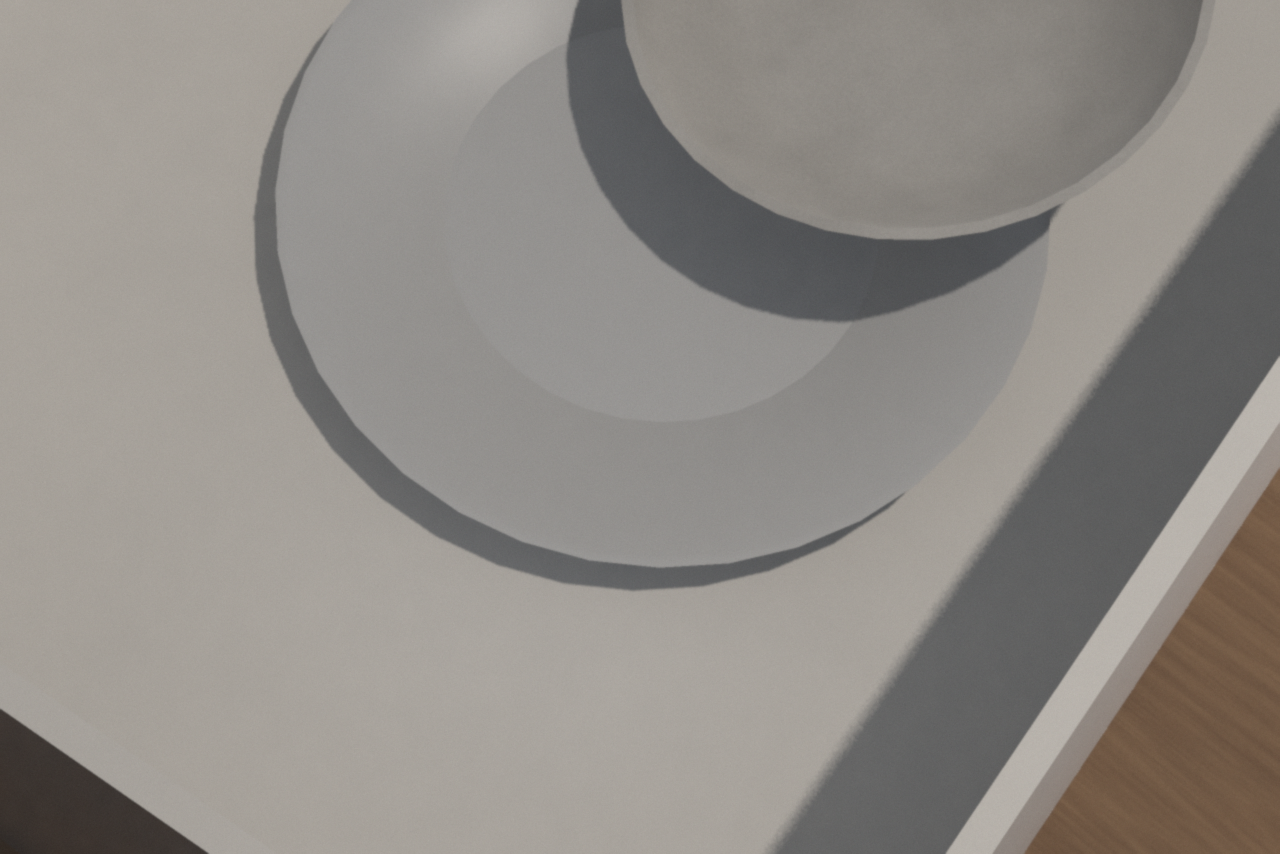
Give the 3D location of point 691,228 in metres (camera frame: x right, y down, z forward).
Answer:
(0.013, -0.050, 0.892)

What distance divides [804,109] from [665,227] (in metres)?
0.046

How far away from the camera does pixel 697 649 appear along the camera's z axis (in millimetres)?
857

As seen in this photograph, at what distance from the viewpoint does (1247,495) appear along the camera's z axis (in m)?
0.787

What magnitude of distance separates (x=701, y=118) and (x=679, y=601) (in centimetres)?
11.9

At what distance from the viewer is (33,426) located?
0.873m

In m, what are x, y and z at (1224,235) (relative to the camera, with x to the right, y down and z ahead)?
(0.148, -0.049, 0.900)

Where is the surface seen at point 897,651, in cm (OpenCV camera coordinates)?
(6.2, 5.4, 85.8)

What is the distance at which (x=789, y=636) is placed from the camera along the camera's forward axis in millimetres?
859

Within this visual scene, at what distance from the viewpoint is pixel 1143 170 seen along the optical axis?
35.65 inches

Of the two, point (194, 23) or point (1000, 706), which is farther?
point (194, 23)

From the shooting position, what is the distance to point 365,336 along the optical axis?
0.870 metres

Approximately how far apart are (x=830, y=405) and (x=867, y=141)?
0.221ft

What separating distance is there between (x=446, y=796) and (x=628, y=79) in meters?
0.193

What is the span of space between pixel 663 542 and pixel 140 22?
19.9 centimetres

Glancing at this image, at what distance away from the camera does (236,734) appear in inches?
33.32

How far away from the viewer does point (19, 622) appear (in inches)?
33.66

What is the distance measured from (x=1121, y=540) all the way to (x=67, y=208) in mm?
277

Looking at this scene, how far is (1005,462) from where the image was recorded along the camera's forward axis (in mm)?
876
